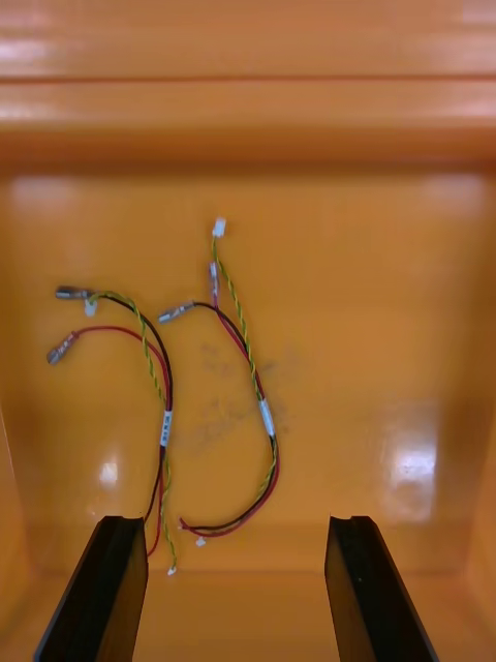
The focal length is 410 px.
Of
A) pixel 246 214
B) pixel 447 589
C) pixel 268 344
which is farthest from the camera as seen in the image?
pixel 447 589

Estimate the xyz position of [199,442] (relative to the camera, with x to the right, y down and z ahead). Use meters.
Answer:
(-0.024, 0.068, 0.249)

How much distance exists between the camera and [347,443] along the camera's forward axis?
24.9 cm

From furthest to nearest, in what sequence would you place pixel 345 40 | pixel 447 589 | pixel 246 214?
1. pixel 447 589
2. pixel 246 214
3. pixel 345 40

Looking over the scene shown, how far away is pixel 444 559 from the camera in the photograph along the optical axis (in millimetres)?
280

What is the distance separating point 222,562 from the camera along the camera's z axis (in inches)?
11.00

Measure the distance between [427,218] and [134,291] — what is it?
0.157 metres

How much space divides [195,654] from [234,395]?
0.507 feet

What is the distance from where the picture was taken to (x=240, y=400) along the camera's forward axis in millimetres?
240

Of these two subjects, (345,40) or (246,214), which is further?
(246,214)

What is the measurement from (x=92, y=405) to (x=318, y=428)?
0.136 m

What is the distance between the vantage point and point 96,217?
20.7cm

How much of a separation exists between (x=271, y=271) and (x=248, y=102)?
0.093 meters

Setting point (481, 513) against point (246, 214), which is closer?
point (246, 214)

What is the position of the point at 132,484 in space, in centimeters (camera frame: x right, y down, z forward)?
(-6.8, 9.8, 25.9)

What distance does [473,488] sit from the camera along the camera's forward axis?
0.856 feet

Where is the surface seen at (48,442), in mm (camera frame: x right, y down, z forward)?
(-117, 69, 249)

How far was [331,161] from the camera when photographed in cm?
19.8

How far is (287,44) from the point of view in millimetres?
131

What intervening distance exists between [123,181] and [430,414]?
216mm

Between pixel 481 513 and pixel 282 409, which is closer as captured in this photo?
pixel 282 409

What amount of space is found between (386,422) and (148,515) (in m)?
0.164

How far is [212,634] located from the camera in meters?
0.248
